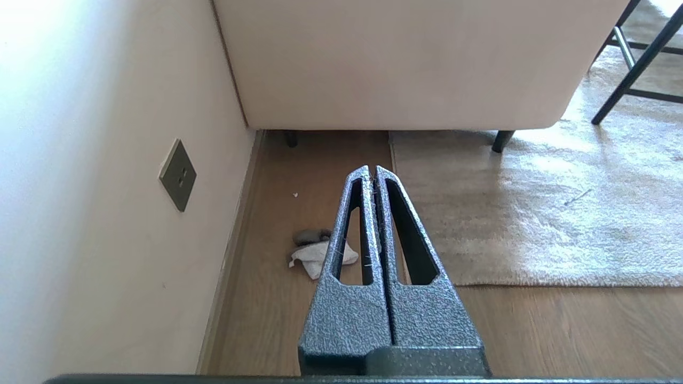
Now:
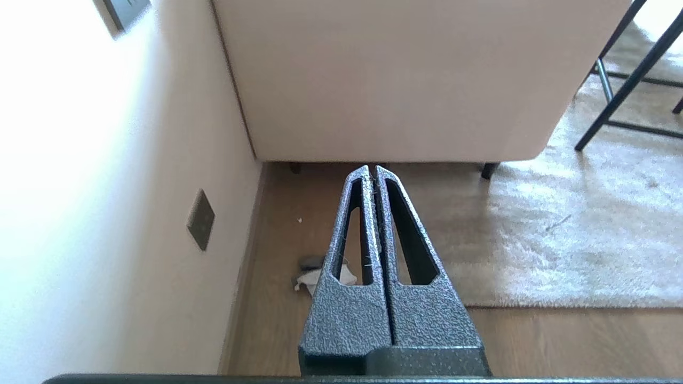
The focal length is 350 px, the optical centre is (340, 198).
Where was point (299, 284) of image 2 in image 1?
[293, 260]
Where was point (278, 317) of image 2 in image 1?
[270, 296]
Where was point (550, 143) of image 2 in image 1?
[565, 116]
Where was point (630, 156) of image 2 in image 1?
[652, 130]
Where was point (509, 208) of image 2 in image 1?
[523, 182]
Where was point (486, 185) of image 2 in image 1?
[498, 158]
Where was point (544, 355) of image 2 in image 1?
[569, 337]
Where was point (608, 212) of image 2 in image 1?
[631, 186]
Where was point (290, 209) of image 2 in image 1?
[284, 184]
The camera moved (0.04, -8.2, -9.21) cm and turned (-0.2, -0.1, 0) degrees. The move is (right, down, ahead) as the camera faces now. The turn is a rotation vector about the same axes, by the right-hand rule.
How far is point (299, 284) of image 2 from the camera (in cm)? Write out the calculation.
Same point in image 1: (293, 260)
Lens distortion: small
Corrected for the turn = (293, 260) rotated by (0.2, 0.1, 0) degrees = (294, 259)
Parallax in y = 259 - 284 = -25 px
Pixels from centre = 259 - 198 = 61 px
Depth = (focal length × move down - pixels from centre × move ahead) / parallax = (350 × (-8.2) - 61 × (-9.21)) / (-25) = (-2870 - (-561.81)) / (-25) = -2308.19 / (-25) = 92.3 cm
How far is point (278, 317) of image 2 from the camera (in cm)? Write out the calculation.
Same point in image 1: (270, 296)
Lens distortion: small
Corrected for the turn = (270, 296) rotated by (0.2, 0.1, 0) degrees = (271, 295)
Parallax in y = 295 - 317 = -22 px
Pixels from centre = 295 - 198 = 97 px
Depth = (focal length × move down - pixels from centre × move ahead) / parallax = (350 × (-8.2) - 97 × (-9.21)) / (-22) = (-2870 - (-893.37)) / (-22) = -1976.63 / (-22) = 89.8 cm
